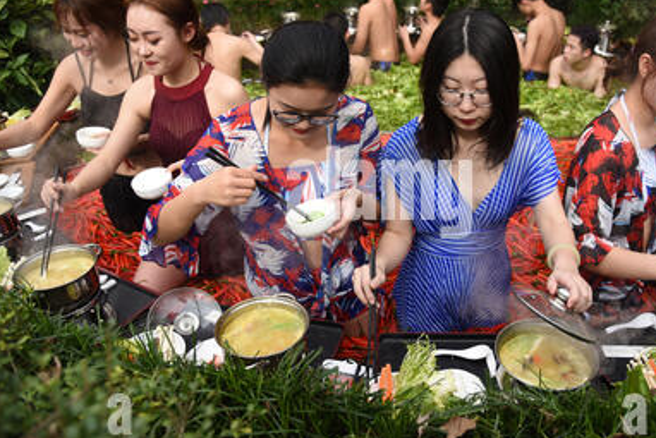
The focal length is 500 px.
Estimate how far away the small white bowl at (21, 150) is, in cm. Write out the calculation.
Edge pixels: (6, 153), (34, 146)
Physical span parallel to the image plane ≈ 21.8 cm
Span in pixels = √((34 - 6)² + (153 - 146)²) = 29 px
Distance from the camera = focal length · physical span / span in pixels = 500 · 21.8 / 29 = 375.9 cm
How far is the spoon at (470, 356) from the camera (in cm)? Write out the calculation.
Edge pixels: (435, 350), (496, 374)
Physical span parallel to the image plane ≈ 26.0 cm
Span in pixels = √((496 - 435)² + (374 - 350)²) = 66 px
Distance from the camera = focal length · physical span / span in pixels = 500 · 26.0 / 66 = 197.0 cm
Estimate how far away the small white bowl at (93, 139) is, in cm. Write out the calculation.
Edge pixels: (75, 133), (110, 132)
Physical span parallel to the image plane ≈ 22.8 cm
Span in pixels = √((110 - 75)² + (133 - 132)²) = 35 px
Distance from the camera = focal length · physical span / span in pixels = 500 · 22.8 / 35 = 325.7 cm
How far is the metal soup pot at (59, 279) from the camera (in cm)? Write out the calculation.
Edge pixels: (12, 279), (99, 279)
Physical span parallel to the image plane ≈ 33.4 cm
Span in pixels = 99 - 12 = 87 px
Distance from the camera = focal length · physical span / span in pixels = 500 · 33.4 / 87 = 192.0 cm
